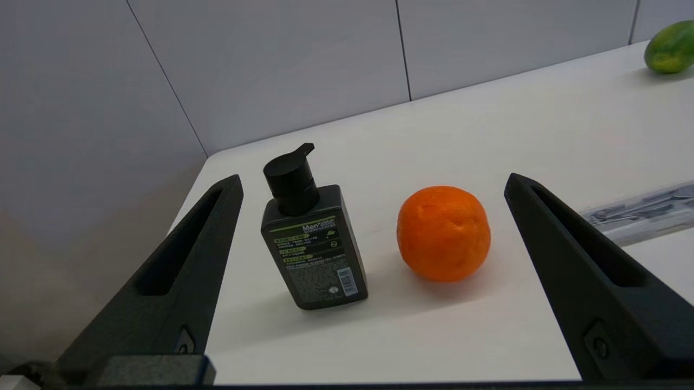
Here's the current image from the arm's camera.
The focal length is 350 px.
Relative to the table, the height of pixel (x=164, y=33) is 8 inches.
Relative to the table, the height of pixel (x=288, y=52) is 5 inches.
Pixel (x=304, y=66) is 4 inches above the table.
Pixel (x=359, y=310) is 0 inches above the table.
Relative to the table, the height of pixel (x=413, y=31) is 5 inches.
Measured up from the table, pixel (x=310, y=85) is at 3 inches.
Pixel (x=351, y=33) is 5 inches above the table.
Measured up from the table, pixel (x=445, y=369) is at 0 inches.
